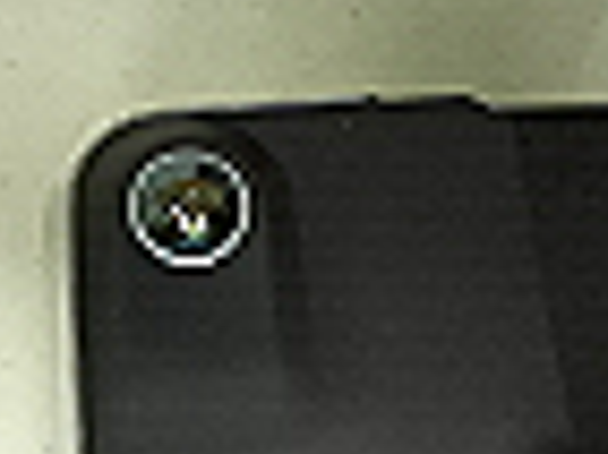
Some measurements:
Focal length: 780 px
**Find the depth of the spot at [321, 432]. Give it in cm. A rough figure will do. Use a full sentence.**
From the look of it, the spot at [321, 432] is 36cm from the camera.

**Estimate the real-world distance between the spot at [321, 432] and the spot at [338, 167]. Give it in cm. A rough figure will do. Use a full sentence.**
The straight-line distance between the spot at [321, 432] and the spot at [338, 167] is 13cm.

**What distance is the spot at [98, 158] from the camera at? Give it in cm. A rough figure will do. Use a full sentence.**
In this image, the depth of the spot at [98, 158] is roughly 37cm.

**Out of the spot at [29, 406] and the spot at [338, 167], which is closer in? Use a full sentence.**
Of the spot at [338, 167] and the spot at [29, 406], the one nearer the lens is the spot at [338, 167].

